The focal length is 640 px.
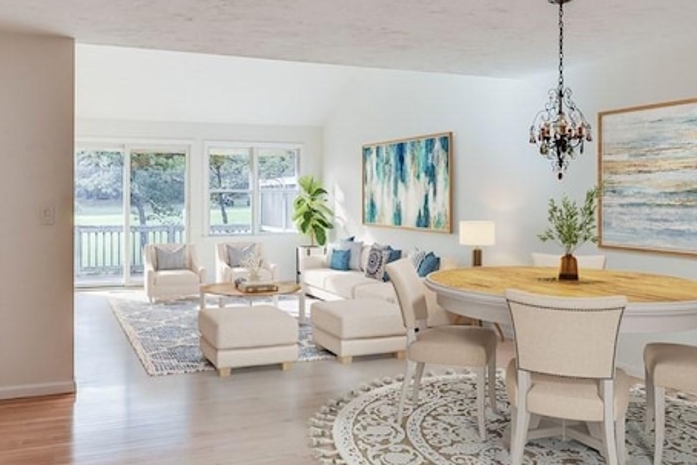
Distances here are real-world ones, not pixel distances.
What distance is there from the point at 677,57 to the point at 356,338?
313cm

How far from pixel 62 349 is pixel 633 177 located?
4.31 meters

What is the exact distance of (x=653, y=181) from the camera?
4.79m

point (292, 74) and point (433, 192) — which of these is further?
point (292, 74)

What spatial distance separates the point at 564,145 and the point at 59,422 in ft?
11.2

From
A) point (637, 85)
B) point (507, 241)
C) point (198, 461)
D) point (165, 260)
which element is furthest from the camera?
point (165, 260)

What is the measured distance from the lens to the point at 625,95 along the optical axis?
501cm

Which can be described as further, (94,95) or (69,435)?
(94,95)

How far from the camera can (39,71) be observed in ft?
13.5

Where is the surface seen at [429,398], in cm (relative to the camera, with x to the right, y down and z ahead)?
(53, 109, 434)

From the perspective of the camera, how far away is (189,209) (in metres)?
9.39

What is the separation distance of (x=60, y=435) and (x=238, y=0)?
2617mm

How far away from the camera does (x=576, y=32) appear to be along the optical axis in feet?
14.0

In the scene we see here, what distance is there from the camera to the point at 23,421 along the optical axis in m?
3.74

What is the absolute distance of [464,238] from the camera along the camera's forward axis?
6.05 meters

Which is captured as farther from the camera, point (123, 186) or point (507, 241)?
point (123, 186)

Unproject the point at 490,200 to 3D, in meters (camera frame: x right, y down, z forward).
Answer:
(1.41, -0.33, 6.47)

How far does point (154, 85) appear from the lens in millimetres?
8276

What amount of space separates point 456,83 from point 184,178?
4489 mm

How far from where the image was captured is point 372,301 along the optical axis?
18.7 ft

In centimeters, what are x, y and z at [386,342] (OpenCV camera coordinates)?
(30, 91, 538)

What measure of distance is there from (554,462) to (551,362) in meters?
0.79

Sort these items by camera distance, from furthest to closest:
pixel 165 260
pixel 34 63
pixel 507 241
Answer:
1. pixel 165 260
2. pixel 507 241
3. pixel 34 63
